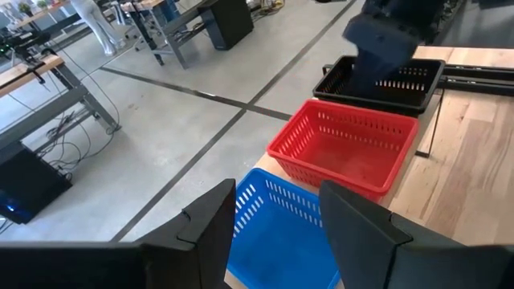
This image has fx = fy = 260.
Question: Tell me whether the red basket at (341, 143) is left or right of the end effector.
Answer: right

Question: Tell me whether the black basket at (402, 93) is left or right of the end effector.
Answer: right

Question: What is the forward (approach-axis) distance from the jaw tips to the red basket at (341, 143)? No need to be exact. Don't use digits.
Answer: twenty-seven centimetres

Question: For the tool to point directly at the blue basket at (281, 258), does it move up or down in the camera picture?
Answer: down

